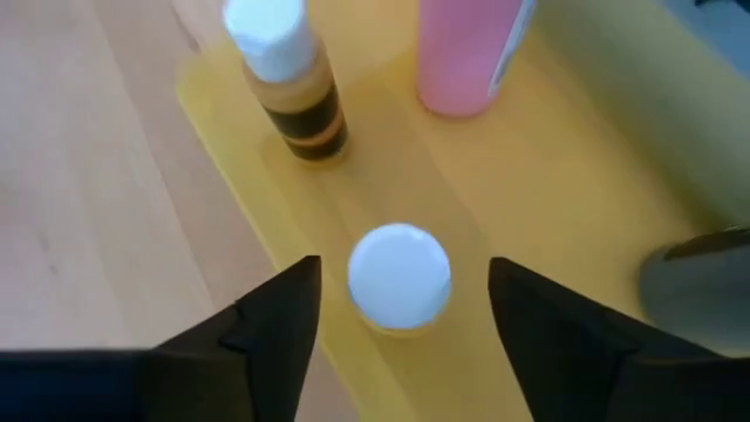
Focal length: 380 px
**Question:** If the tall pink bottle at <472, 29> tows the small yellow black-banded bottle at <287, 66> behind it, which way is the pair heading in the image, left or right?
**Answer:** right

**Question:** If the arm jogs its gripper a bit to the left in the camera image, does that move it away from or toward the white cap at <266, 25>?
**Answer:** toward

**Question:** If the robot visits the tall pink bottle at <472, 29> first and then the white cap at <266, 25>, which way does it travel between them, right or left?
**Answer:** left

